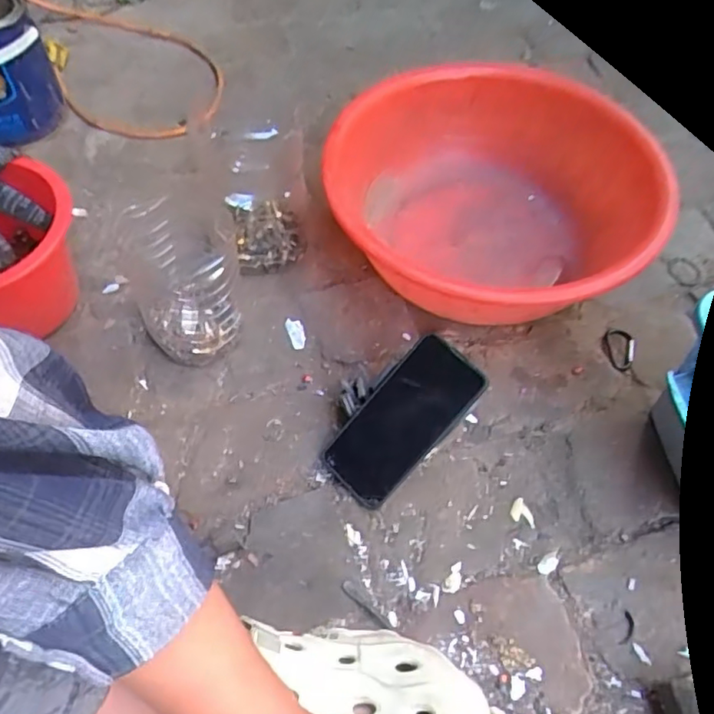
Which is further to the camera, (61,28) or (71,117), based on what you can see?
(61,28)

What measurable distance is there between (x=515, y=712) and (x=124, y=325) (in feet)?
1.717

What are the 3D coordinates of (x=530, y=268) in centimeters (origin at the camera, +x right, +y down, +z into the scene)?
(20.4, -10.4, 69.9)

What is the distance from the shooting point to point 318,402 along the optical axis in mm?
602

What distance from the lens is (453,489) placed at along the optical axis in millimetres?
548

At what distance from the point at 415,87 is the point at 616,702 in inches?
25.19

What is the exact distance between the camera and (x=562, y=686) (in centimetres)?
46.0

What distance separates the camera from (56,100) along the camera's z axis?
82.5 centimetres

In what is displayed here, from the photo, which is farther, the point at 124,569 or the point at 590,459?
the point at 590,459

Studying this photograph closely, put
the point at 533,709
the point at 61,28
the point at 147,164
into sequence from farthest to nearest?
1. the point at 61,28
2. the point at 147,164
3. the point at 533,709

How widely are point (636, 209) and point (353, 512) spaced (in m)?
0.445

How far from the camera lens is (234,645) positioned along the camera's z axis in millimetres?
290

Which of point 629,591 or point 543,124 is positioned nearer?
point 629,591

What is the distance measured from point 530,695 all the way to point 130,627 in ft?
1.138

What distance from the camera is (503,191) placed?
734mm

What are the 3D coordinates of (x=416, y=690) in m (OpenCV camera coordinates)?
(0.035, 0.194, 0.347)

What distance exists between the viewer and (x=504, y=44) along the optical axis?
0.968m

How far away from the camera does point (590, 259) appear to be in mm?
656

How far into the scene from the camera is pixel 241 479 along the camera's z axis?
1.821 feet

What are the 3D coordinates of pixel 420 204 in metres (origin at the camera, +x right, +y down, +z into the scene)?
(0.079, -0.190, 0.740)

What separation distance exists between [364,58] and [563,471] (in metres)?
0.745

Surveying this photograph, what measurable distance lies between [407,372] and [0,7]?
2.412 ft

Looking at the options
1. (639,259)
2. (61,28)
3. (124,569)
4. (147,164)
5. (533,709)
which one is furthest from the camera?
(61,28)
